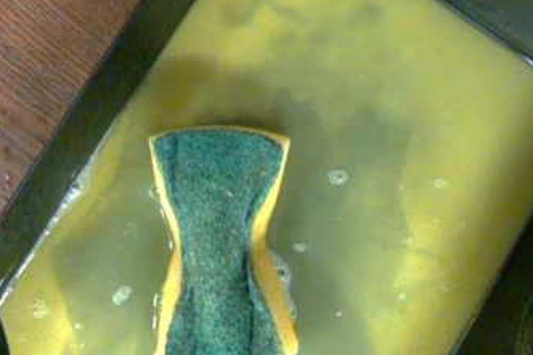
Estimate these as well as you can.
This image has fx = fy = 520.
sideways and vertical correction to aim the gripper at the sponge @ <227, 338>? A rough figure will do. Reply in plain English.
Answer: For the TCP to aim directly at the sponge @ <227, 338>, the required in-plane correction is 1 in left and 3 in down.
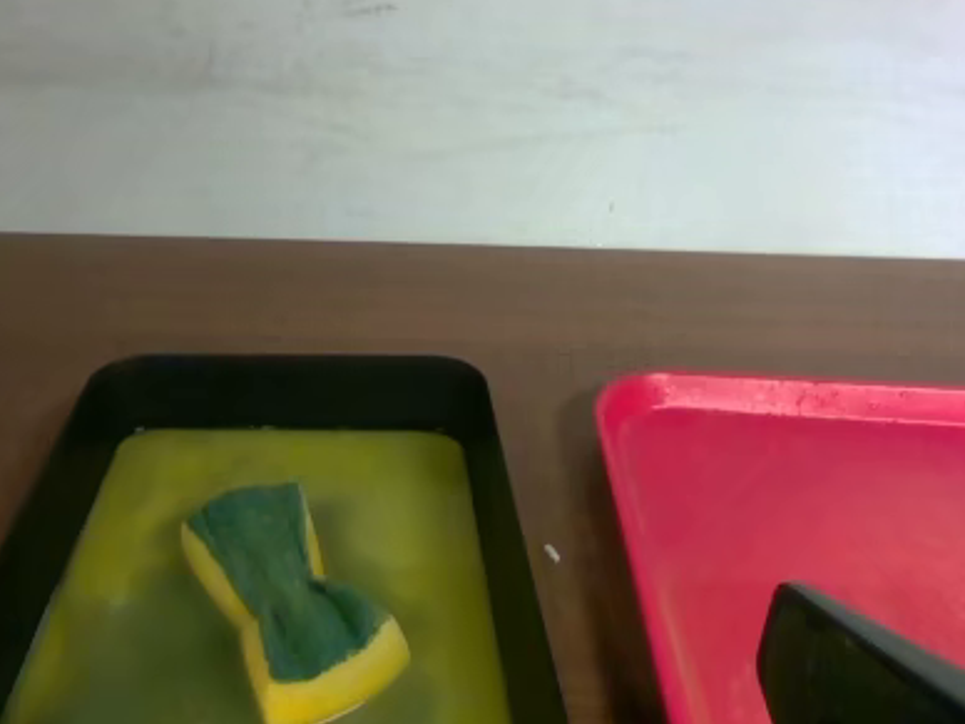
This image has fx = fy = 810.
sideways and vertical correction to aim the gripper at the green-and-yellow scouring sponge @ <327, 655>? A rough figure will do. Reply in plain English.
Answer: For the TCP to aim directly at the green-and-yellow scouring sponge @ <327, 655>, the required in-plane correction is 1 in left and 5 in down.
